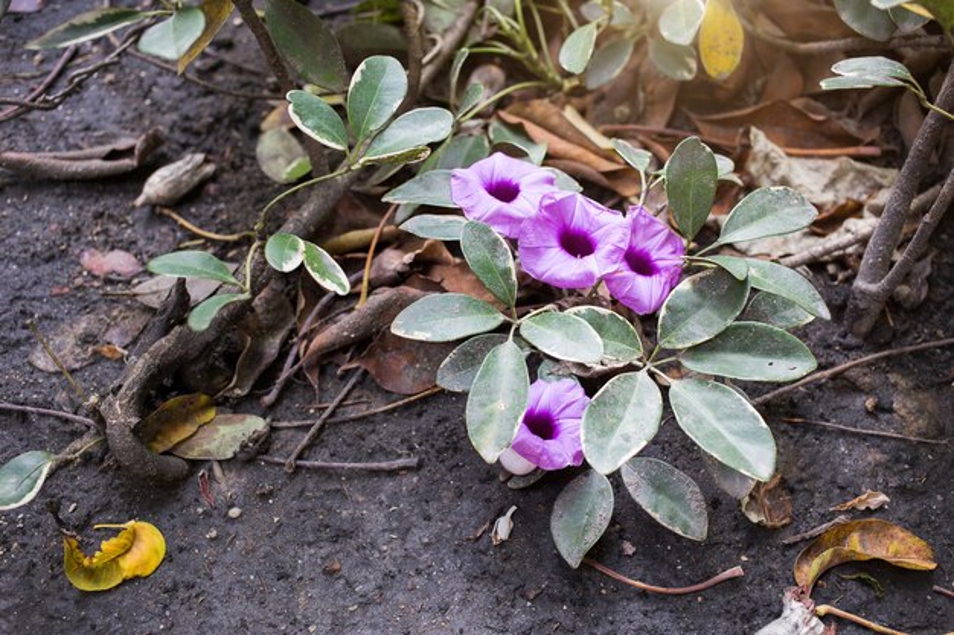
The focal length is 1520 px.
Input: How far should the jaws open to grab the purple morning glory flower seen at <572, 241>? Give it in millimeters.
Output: I'd put it at 58mm.
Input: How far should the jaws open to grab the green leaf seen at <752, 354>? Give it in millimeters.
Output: I'd put it at 30mm.
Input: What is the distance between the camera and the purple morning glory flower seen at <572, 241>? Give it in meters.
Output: The camera is 0.837m from the purple morning glory flower seen at <572, 241>.
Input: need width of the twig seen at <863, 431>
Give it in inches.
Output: 0.1in or so.
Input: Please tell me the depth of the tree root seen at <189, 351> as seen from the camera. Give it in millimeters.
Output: I'd say 884mm.
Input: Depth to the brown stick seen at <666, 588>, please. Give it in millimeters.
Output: Roughly 816mm from the viewpoint.
